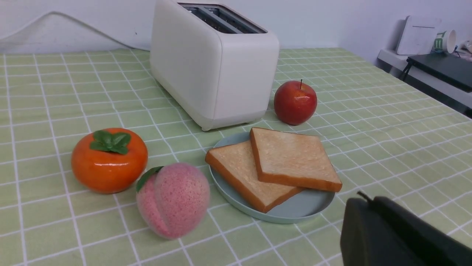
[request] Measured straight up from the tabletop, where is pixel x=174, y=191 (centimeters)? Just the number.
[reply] 6.5
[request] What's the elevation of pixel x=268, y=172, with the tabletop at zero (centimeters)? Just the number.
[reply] 4.2
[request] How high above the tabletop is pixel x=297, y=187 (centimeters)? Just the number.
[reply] 2.4
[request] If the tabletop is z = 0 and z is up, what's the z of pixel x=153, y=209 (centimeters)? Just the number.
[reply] 4.3
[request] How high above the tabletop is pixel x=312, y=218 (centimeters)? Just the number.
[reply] 0.0
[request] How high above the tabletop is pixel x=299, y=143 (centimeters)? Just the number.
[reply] 3.9
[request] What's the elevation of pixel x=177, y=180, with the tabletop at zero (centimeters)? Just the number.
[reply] 7.1
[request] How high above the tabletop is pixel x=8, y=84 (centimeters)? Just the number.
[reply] 0.0
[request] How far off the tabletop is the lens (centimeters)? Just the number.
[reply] 30.8
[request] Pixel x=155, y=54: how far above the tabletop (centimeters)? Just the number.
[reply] 6.2
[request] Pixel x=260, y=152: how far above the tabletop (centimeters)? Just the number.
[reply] 4.2
